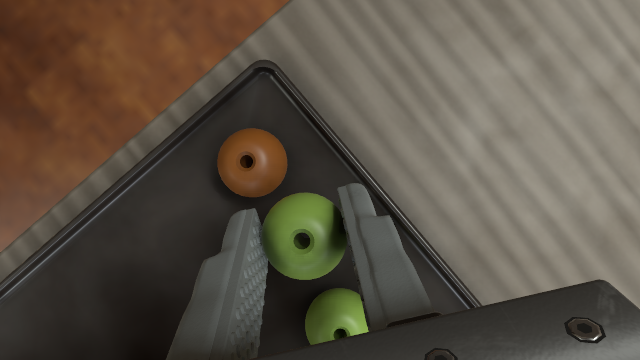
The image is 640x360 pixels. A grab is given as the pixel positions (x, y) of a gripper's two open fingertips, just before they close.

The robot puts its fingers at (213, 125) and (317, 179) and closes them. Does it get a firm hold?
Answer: Yes

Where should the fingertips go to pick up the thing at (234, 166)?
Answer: [[243, 216], [273, 112]]

